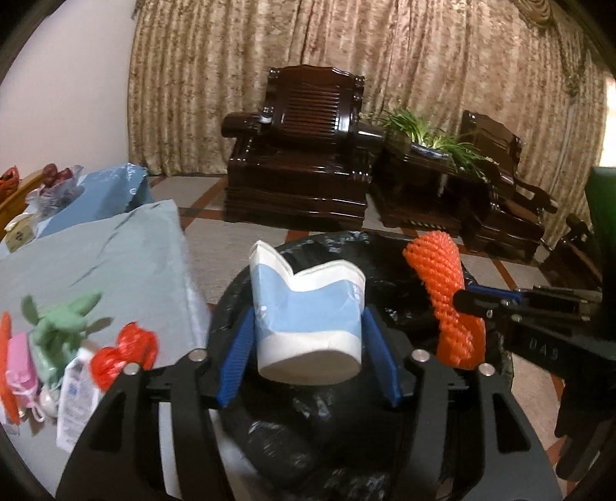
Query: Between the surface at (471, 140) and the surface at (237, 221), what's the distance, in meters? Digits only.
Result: 1.90
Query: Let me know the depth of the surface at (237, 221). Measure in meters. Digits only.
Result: 1.35
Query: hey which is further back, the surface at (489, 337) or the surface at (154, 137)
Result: surface at (154, 137)
